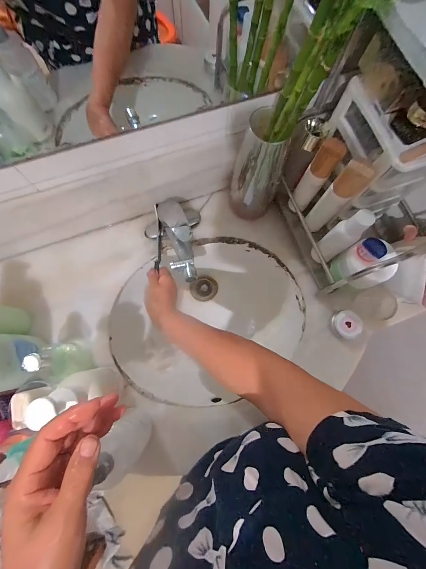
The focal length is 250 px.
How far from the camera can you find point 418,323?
54.8 cm

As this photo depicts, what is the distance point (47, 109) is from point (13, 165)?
1.264 ft

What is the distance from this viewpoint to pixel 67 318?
1.687 feet

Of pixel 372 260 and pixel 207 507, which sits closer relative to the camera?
pixel 207 507

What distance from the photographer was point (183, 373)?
587 mm

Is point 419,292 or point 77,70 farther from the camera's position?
point 77,70

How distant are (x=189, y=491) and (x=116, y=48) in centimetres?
81.6

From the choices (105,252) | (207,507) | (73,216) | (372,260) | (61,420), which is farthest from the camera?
(105,252)

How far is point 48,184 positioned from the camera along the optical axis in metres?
0.40

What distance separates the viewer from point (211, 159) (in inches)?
18.92

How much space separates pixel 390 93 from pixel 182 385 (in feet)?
2.02

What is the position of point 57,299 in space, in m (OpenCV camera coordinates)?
(-0.327, 0.032, 0.521)

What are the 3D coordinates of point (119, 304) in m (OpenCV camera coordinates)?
(-0.215, 0.045, 0.574)

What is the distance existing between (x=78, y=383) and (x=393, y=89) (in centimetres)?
61.1

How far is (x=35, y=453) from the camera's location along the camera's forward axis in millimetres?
197

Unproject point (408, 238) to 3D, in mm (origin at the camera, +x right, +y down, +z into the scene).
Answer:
(365, -85, 462)

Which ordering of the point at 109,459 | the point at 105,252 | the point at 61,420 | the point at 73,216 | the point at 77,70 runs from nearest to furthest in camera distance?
1. the point at 61,420
2. the point at 109,459
3. the point at 73,216
4. the point at 105,252
5. the point at 77,70

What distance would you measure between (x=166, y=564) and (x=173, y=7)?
7.545ft

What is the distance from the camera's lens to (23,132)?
580 mm

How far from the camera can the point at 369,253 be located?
1.282ft

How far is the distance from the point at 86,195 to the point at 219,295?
1.433ft

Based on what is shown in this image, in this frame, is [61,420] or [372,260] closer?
[61,420]

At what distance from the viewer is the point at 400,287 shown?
1.372ft
